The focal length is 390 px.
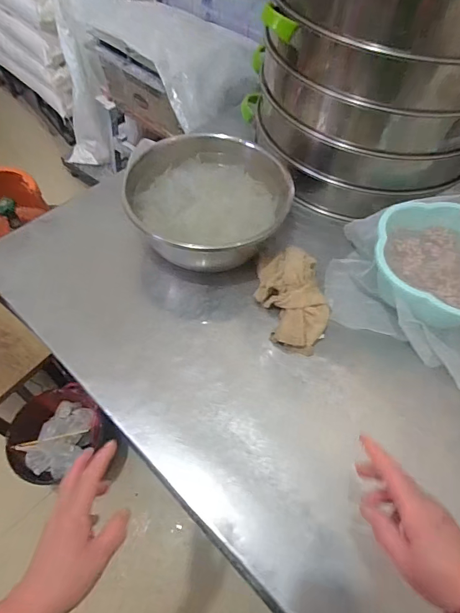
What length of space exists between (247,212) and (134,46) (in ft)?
2.583

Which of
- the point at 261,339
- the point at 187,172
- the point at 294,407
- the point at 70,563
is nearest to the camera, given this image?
the point at 70,563

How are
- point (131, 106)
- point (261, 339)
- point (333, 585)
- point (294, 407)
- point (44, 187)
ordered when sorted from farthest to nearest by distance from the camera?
1. point (44, 187)
2. point (131, 106)
3. point (261, 339)
4. point (294, 407)
5. point (333, 585)

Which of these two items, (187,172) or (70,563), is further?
(187,172)

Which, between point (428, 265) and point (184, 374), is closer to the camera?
point (184, 374)

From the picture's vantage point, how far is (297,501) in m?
0.580

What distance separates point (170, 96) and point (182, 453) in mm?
975

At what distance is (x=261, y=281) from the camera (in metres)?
0.776

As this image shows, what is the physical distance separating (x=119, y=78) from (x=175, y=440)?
1303 mm

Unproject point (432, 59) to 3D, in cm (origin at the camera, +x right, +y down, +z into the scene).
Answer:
(36.2, -44.2, 69.8)

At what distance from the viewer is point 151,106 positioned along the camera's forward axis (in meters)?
1.375

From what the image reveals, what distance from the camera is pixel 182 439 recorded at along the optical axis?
2.036 feet

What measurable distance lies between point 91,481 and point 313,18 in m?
0.817

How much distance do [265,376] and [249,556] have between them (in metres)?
0.267

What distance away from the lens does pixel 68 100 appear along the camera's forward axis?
1.849 meters

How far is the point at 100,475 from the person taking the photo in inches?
15.48

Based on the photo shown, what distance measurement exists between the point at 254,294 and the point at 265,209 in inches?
7.68

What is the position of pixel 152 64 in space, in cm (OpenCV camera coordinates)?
(-22.7, -70.6, 113.9)

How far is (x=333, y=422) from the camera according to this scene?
64.0 centimetres

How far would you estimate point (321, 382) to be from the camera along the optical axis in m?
0.678

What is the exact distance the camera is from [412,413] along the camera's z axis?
0.649 metres

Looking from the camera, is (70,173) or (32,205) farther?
(70,173)

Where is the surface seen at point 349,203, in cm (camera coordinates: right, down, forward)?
(28.1, -24.0, 91.5)
